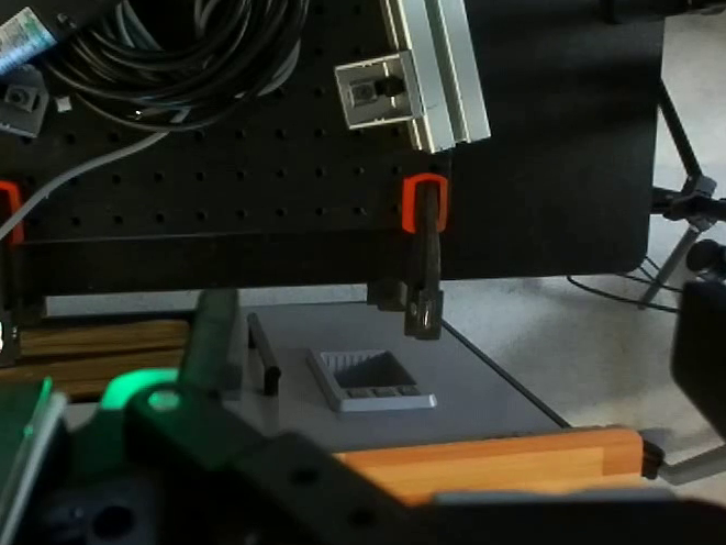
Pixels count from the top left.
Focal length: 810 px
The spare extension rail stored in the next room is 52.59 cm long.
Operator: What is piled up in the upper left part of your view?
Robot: It is a coil of black and grey cables.
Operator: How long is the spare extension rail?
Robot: The spare extension rail is 52.59 cm long.
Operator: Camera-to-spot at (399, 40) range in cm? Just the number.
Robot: 54.6
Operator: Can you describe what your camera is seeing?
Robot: A black table with a perforated section holds coiled cables and a metal profile, with red-and-black clamps on its edge and a grey surface and a wooden board below it.
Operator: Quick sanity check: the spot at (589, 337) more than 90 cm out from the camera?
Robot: yes
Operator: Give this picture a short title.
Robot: Workshop table with clamps and cables
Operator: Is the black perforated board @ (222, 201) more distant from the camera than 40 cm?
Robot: yes
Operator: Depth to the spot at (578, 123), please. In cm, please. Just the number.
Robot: 63.5
